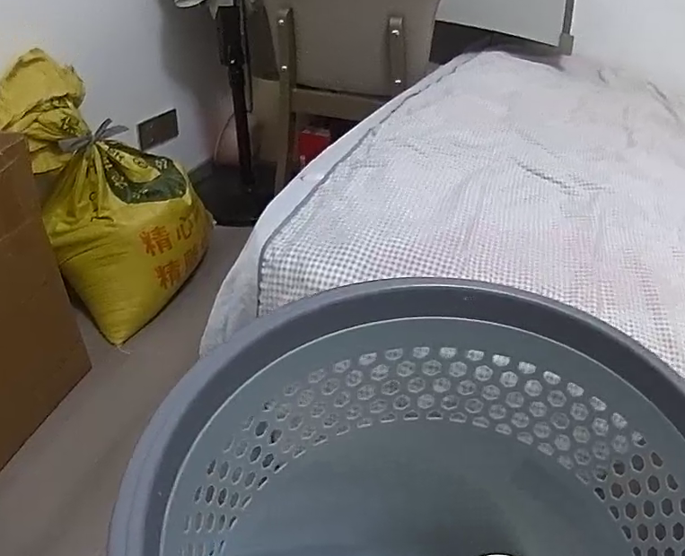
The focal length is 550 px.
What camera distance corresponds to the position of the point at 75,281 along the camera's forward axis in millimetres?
1163

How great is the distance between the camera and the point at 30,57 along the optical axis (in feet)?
3.203

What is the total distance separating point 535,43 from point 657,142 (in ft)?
1.869

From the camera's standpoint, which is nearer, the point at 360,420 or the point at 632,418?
the point at 632,418

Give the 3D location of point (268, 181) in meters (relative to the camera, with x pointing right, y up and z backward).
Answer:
(-0.213, 0.295, -1.636)

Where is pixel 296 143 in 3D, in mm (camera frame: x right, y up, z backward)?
(-115, 368, -1458)

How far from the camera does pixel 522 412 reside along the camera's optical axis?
11.58 inches

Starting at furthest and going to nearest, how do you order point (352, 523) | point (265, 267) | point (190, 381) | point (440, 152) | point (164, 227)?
1. point (164, 227)
2. point (440, 152)
3. point (265, 267)
4. point (352, 523)
5. point (190, 381)

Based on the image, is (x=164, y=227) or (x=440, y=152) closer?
(x=440, y=152)

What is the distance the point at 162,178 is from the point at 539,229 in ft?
2.850

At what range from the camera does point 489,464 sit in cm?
31.7

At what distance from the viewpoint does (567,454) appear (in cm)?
28.4

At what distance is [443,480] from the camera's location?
329 mm

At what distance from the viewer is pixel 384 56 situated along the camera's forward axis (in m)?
1.200

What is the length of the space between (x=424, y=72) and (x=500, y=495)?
109.0 cm

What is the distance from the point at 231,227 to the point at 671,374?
4.655 feet

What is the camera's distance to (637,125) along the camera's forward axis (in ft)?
3.348

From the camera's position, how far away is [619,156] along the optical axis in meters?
0.832

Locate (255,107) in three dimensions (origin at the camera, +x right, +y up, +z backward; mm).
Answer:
(-232, 497, -1515)

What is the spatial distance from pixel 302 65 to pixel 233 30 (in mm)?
219

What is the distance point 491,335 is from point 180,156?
153.8cm

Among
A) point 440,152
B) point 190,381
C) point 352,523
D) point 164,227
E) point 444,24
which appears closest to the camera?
point 190,381
